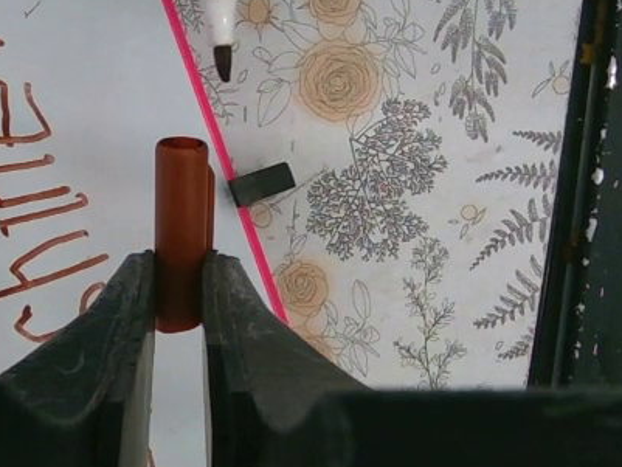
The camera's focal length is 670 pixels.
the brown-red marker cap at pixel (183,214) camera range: 13.2 centimetres.
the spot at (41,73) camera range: 25.0 centimetres.
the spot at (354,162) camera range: 33.9 centimetres.
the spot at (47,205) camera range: 24.6 centimetres.
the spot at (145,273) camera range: 12.1 centimetres.
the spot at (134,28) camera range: 28.3 centimetres.
